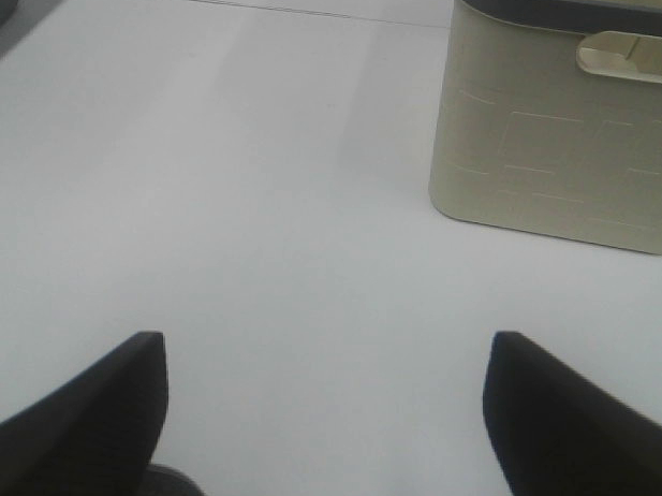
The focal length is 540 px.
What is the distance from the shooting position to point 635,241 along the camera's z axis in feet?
1.49

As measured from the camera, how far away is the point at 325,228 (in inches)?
18.45

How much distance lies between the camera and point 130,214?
1.539ft

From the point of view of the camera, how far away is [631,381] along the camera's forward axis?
39.3 centimetres

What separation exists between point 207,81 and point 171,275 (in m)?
0.26

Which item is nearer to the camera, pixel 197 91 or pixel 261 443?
pixel 261 443

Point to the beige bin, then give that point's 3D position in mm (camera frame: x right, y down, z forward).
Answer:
[552,133], at (153, -80, 375)

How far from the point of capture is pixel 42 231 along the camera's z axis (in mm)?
453

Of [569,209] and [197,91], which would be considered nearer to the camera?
[569,209]

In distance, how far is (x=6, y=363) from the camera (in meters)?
0.38

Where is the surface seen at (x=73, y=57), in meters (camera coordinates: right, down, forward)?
(-0.293, -0.217, 0.609)

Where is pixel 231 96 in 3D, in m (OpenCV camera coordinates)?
(-0.108, -0.165, 0.578)

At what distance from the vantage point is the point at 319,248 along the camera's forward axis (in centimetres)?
45.5

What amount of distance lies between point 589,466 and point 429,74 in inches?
23.21

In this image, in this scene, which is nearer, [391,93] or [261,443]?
[261,443]

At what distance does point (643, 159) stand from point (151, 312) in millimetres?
373

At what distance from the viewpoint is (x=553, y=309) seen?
42.8 cm

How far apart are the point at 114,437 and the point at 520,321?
1.231 ft
